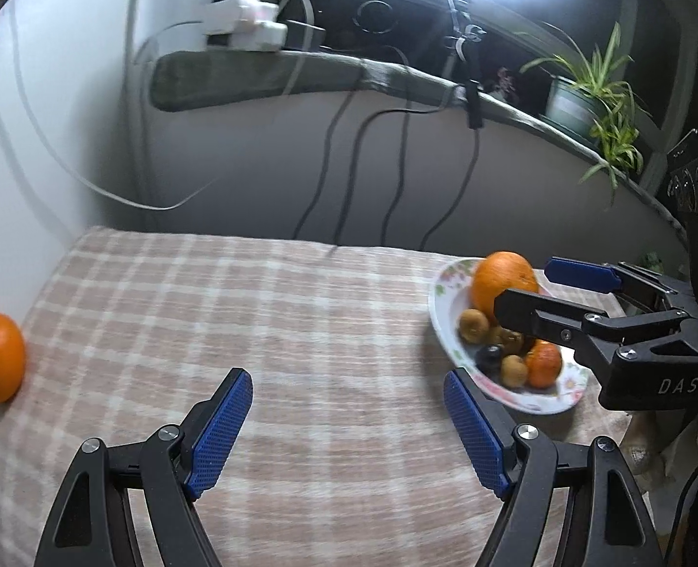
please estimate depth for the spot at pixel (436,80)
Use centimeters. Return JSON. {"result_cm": 31.5}
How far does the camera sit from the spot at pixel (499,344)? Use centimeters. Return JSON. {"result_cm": 22.2}
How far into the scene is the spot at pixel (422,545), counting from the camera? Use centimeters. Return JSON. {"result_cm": 12.2}
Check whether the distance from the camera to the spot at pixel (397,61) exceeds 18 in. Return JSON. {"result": false}
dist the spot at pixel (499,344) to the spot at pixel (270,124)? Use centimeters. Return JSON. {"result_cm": 36.8}
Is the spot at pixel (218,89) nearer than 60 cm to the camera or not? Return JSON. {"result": true}
